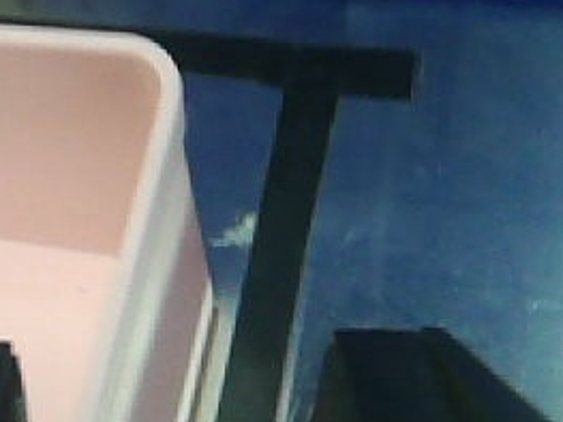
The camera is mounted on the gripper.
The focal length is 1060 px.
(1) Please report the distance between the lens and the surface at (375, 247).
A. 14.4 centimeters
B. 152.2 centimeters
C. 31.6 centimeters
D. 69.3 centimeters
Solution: C.
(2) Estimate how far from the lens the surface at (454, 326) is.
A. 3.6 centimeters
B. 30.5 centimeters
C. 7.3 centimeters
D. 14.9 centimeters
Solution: B.
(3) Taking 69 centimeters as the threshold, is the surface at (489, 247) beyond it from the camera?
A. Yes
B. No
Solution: B.
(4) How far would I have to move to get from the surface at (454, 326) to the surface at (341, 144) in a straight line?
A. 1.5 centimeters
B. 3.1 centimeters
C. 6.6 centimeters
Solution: C.
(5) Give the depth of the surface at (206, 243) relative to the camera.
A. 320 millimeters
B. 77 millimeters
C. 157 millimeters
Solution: A.
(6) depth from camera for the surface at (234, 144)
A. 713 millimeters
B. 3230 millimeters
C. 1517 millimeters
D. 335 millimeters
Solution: D.
